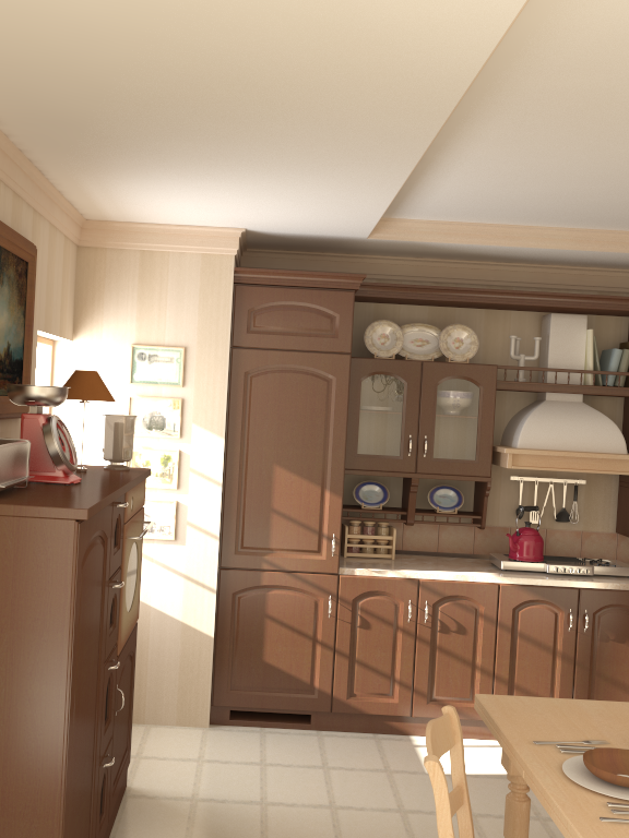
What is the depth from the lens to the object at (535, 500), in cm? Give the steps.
Opposite edges: (537, 481), (530, 522)
Actual span across the view ≈ 23.5 cm
Apparent span = sqrt((537 - 530)^2 + (522 - 481)^2) = 42 px
Focal length ≈ 970 px
Depth = focal length * actual span / apparent span = 970 * 23.5 / 42 = 542.7 cm
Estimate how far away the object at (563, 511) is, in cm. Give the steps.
Opposite edges: (575, 485), (566, 522)
Actual span across the view ≈ 21.6 cm
Apparent span = sqrt((575 - 566)^2 + (522 - 485)^2) = 38 px
Depth = focal length * actual span / apparent span = 970 * 21.6 / 38 = 551.4 cm
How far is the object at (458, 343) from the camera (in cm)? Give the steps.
Opposite edges: (438, 343), (479, 343)
Actual span across the view ≈ 21.8 cm
Apparent span = 479 - 438 = 41 px
Depth = focal length * actual span / apparent span = 970 * 21.8 / 41 = 515.8 cm
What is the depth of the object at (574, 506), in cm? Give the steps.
Opposite edges: (574, 485), (574, 523)
Actual span across the view ≈ 21.3 cm
Apparent span = 523 - 485 = 38 px
Depth = focal length * actual span / apparent span = 970 * 21.3 / 38 = 543.7 cm
